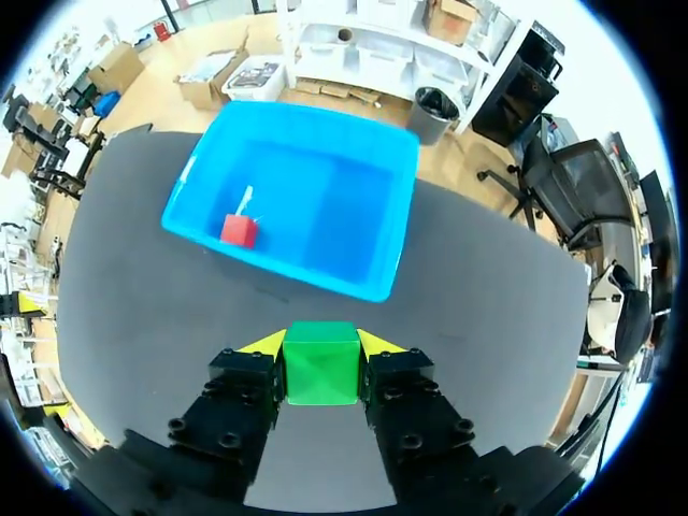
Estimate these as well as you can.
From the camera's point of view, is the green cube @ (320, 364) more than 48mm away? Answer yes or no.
yes
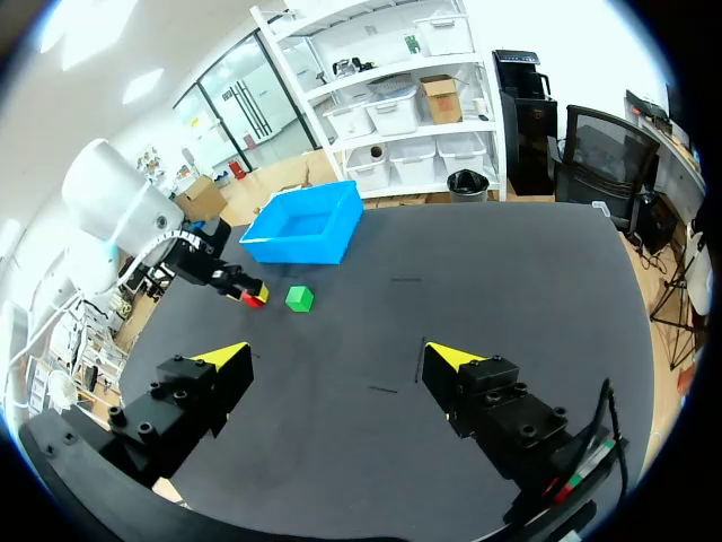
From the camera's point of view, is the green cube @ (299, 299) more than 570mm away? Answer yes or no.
no
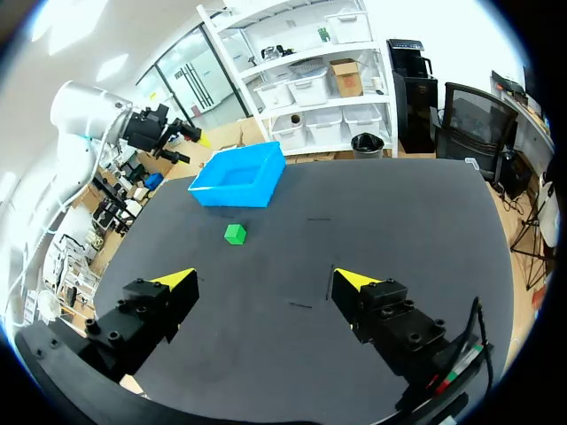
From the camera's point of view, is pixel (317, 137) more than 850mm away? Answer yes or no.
yes
